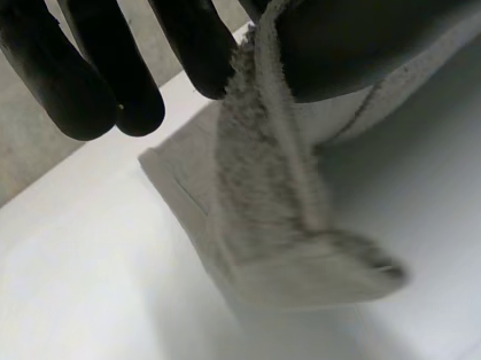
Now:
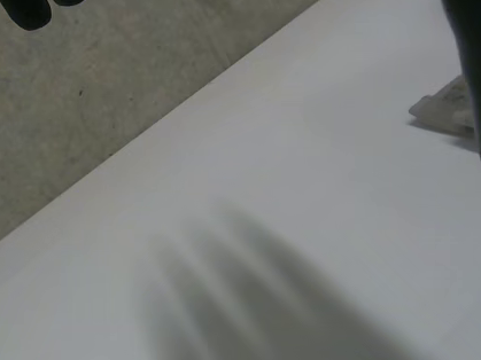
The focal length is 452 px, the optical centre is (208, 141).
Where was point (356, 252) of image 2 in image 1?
[466, 171]
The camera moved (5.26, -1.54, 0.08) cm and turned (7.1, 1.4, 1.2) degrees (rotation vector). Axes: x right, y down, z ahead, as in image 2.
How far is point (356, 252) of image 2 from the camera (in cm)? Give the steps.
In image 1: (466, 171)
Lens distortion: small
Corrected for the turn = (466, 171) rotated by (-7.1, -1.4, -1.2) degrees = (456, 222)
Disparity in x = 456 - 356 = 100 px
Pixels from centre = 456 - 208 = 248 px
Depth = (focal length * move right - pixels from centre * move ahead) / disparity = (452 * 5.26 - 248 * 0.08) / 100 = (2377.52 - 19.84) / 100 = 2357.68 / 100 = 23.6 cm
